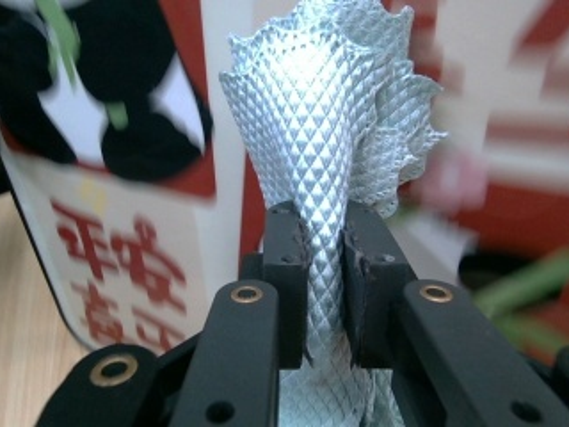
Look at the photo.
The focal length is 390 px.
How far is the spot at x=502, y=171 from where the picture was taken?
10.6 cm
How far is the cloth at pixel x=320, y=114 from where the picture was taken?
8.7 cm
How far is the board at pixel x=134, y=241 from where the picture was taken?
19.8 cm
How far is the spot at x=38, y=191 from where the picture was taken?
22.0 cm
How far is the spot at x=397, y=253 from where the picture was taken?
7.7 cm
